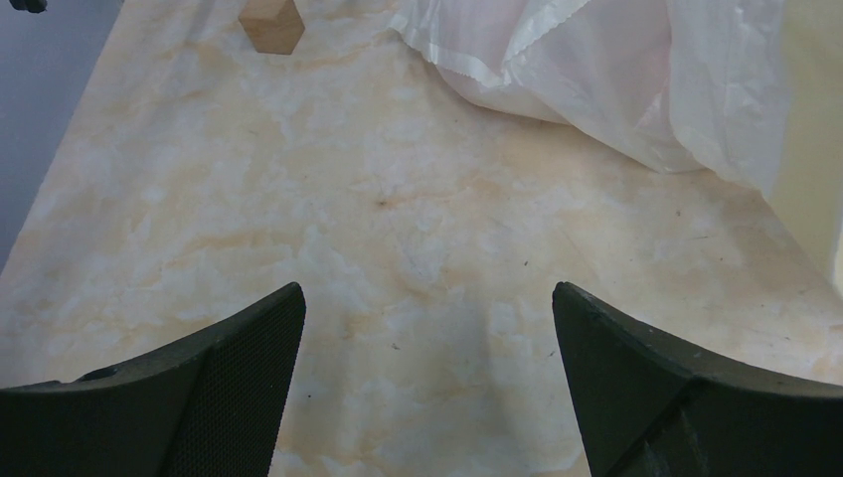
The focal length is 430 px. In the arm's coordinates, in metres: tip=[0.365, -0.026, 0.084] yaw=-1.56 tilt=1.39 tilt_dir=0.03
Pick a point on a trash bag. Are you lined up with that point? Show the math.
Trash bag: at (657, 72)
Spot straight below the gripper: (446, 347)
Gap right in the image ≈ 0.115 m
Gap up in the image ≈ 0.123 m
Image right, in the arm's axes = (cos(yaw), sin(yaw)) = (cos(-1.56), sin(-1.56)) = (0.011, -1.000)
Image up, in the arm's axes = (-sin(yaw), cos(yaw)) = (1.000, 0.011)
Move = gap right * image right + gap up * image up = 0.115 * (0.011, -1.000) + 0.123 * (1.000, 0.011) = (0.124, -0.114) m
New position = tip + move = (0.365, -0.026) + (0.124, -0.114) = (0.489, -0.140) m
Length of the move = sqrt(0.124^2 + (-0.114)^2) = 0.168 m
Lined up (within 0.02 m)? 0.168 >= 0.02, so no
